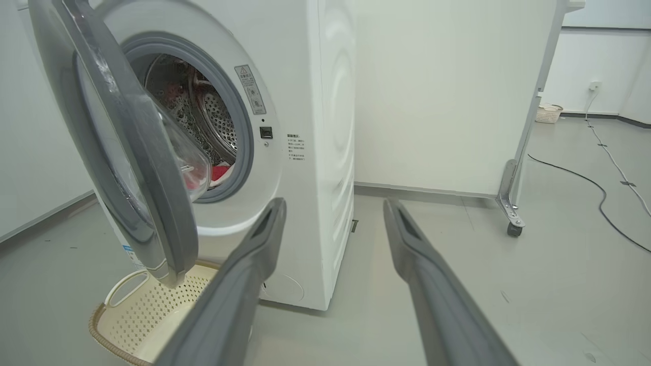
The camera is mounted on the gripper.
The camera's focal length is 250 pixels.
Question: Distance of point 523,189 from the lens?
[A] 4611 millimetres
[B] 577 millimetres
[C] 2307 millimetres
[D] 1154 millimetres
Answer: [D]

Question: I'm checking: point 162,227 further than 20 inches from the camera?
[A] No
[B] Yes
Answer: [A]

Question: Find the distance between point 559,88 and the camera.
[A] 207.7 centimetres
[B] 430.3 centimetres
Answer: [A]

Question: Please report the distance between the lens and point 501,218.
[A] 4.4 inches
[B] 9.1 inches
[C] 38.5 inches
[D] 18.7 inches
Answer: [C]

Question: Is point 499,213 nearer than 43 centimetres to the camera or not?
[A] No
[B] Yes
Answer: [A]

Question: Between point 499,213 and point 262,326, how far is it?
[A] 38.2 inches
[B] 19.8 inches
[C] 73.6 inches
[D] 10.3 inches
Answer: [A]

